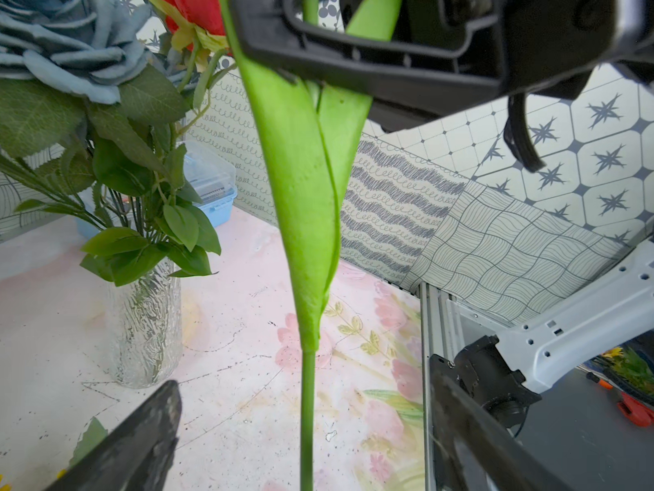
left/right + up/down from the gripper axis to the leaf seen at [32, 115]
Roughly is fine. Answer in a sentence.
It's 135 mm left and 78 mm up in the gripper's frame.
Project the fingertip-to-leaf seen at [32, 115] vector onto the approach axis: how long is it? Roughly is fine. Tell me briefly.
Approximately 84 mm.
